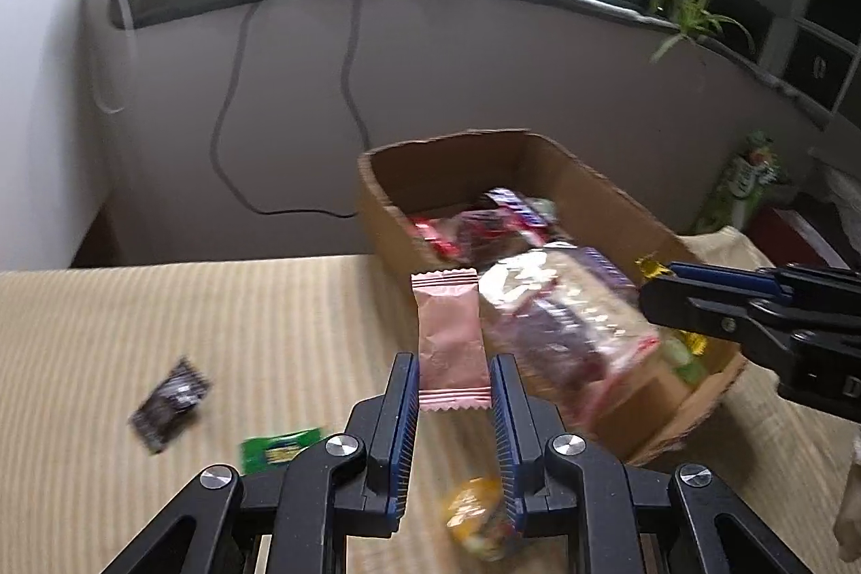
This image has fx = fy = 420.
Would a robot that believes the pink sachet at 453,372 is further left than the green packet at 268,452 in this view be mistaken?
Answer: yes
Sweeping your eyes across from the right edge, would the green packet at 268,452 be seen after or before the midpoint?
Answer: after
